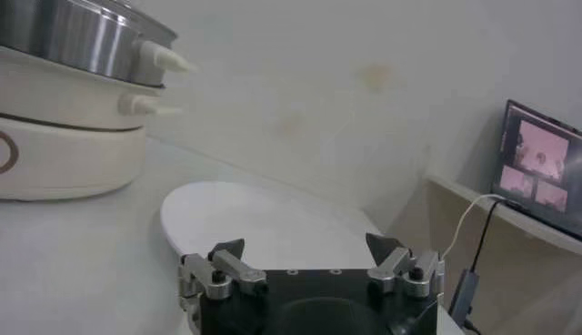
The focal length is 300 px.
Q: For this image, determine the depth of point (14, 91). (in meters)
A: approx. 0.274 meters
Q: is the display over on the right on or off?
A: On, showing images
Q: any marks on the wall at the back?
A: Faint yellowish-brown stains
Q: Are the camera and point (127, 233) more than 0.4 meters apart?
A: no
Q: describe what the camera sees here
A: A black gripper with metal-linked fingers faces a round white disc on a white surface, with a cream and steel pot-like appliance on the left and a lit screen with cables on the right.
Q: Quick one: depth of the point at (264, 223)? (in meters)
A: approx. 0.473 meters
